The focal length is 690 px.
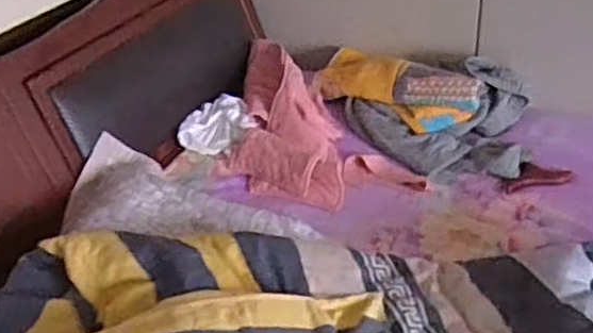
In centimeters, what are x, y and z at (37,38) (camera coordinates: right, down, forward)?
(-44.7, -22.1, 116.3)

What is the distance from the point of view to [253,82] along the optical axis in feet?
4.994

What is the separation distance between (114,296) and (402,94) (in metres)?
0.787

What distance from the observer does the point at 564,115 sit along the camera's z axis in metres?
1.472

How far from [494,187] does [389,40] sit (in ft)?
1.560

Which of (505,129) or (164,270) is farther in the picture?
(505,129)

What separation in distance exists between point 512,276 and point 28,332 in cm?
64.9

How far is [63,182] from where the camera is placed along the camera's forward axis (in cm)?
116.4

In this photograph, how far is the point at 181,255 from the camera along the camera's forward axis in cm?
91.8

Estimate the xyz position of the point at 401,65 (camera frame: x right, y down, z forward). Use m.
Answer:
(0.225, -0.217, 1.485)

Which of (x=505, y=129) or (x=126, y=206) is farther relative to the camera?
(x=505, y=129)

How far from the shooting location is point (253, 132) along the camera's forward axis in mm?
1391

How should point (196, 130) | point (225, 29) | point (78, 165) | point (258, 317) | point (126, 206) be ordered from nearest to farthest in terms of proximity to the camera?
1. point (258, 317)
2. point (126, 206)
3. point (78, 165)
4. point (196, 130)
5. point (225, 29)

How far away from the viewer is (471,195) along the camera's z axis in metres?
1.289

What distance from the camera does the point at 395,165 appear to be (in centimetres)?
134.6

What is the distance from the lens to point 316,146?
1382mm

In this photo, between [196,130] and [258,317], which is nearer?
[258,317]

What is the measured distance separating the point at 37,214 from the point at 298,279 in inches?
18.89

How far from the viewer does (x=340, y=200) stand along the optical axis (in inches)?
50.39

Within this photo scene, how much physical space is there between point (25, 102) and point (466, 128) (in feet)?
2.802

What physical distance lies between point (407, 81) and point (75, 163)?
69.2 centimetres

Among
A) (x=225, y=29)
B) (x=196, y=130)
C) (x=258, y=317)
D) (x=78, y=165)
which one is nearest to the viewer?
(x=258, y=317)

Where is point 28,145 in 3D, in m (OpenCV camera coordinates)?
(-0.443, -0.035, 1.118)
